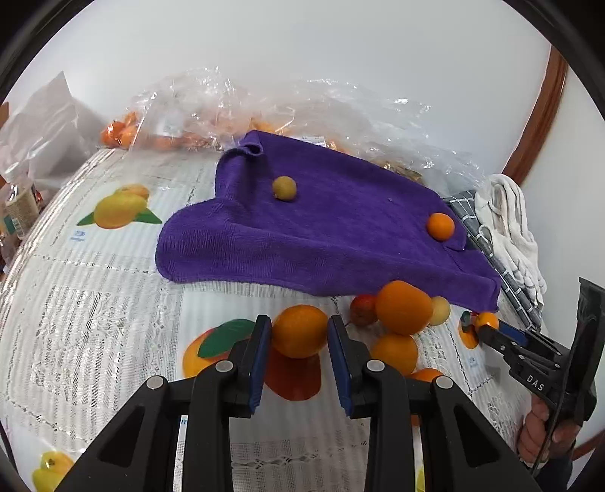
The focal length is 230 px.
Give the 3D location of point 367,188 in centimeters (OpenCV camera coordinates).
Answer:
(10.2, -11.1, 32.5)

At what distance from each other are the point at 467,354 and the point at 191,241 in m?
0.26

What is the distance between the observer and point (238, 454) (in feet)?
0.28

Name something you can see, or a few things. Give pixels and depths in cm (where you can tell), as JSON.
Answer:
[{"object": "orange", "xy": [300, 331], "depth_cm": 11.8}, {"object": "pale yellowish fruit", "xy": [439, 310], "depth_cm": 17.5}, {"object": "bench", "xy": [95, 322]}, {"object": "red fruit", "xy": [363, 309], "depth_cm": 15.5}]

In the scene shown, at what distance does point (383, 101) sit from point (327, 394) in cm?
41.6

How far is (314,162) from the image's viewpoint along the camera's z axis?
0.30 m

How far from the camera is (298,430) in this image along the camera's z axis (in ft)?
0.34

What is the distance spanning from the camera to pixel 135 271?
134mm

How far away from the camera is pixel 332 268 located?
159mm

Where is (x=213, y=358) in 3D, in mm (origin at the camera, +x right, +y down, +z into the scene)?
(-49, 54, 118)

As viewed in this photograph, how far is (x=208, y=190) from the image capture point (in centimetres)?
21.5

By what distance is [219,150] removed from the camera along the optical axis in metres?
0.25

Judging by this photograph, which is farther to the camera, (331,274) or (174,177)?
(174,177)

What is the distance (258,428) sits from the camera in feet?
0.33

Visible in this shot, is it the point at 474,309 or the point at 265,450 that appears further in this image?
the point at 474,309

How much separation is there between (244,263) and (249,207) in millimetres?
72

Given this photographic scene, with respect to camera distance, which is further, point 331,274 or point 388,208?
point 388,208

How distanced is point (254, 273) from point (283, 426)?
9.9cm
